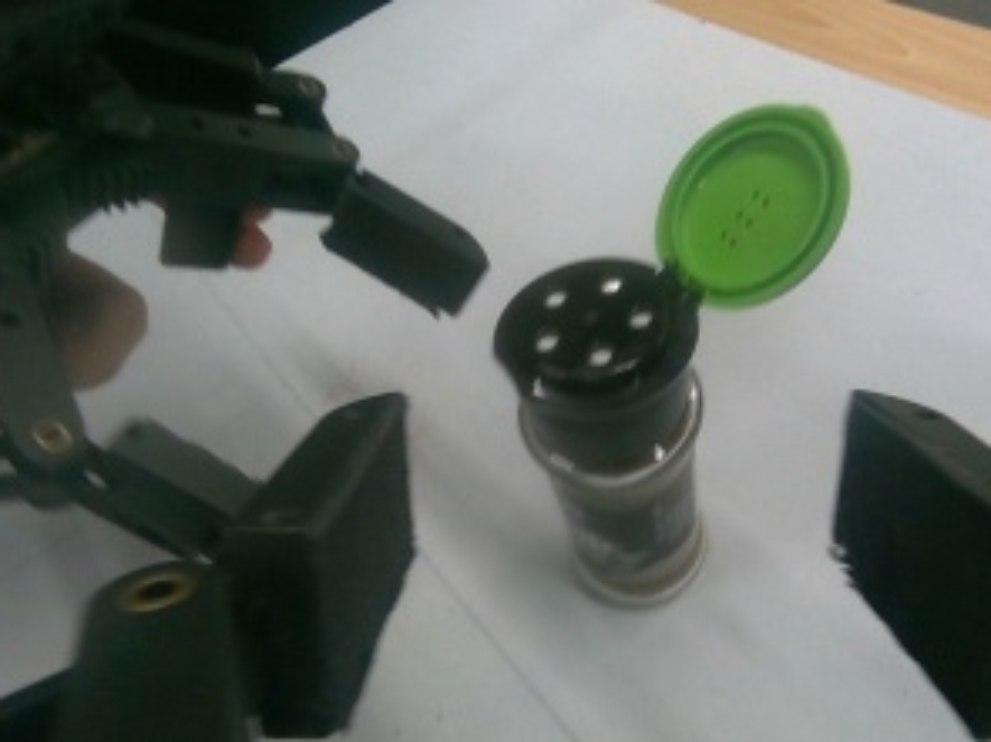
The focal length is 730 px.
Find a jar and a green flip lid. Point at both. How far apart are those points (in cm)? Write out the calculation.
Jar: at (613, 454), depth ≈ 15.0 cm
Green flip lid: at (754, 206), depth ≈ 14.4 cm
Offset in the image plane ≈ 5.7 cm
Depth offset = 15.0 − 14.4 = 0.6 cm
Total distance = √(offset in the image plane² + depth offset²) = √(5.7² + 0.6²) = 5.7 cm
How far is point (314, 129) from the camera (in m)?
0.187
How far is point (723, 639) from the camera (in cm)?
20.8
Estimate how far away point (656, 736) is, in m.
0.196
